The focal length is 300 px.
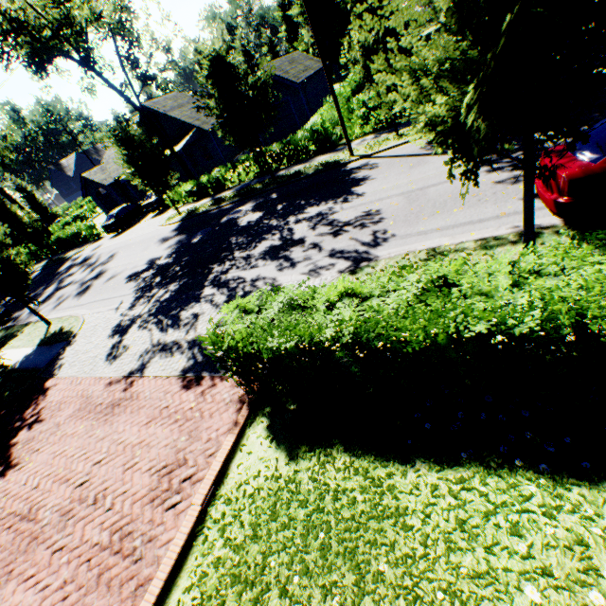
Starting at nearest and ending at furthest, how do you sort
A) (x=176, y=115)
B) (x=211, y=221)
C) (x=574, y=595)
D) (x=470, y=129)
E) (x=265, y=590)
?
(x=574, y=595) < (x=265, y=590) < (x=470, y=129) < (x=211, y=221) < (x=176, y=115)

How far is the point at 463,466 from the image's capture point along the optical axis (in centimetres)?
360

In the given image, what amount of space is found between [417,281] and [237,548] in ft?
13.6

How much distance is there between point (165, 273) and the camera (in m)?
13.8

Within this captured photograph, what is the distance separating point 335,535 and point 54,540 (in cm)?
485

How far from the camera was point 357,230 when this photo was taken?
9.40 meters

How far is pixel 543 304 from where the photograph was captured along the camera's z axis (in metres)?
3.03

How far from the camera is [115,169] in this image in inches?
1431

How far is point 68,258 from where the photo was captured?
27.7 meters

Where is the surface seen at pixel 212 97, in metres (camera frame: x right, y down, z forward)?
(-4.36, -9.92, 14.59)

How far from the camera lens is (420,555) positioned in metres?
3.06

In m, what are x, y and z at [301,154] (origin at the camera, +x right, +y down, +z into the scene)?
(-0.09, -9.19, 18.78)

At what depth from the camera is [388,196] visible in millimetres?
10328

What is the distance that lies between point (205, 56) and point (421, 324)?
616 inches

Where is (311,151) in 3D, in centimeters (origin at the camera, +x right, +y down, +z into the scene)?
(49, -920, 1845)

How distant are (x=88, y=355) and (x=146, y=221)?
1885 centimetres

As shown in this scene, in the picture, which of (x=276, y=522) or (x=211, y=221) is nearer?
(x=276, y=522)

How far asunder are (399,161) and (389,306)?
10.6 meters

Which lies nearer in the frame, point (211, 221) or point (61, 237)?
point (211, 221)

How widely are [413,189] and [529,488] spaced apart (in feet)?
29.3

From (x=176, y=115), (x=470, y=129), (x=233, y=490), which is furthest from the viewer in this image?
(x=176, y=115)

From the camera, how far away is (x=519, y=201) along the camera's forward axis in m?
7.27

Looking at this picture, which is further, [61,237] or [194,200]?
[61,237]
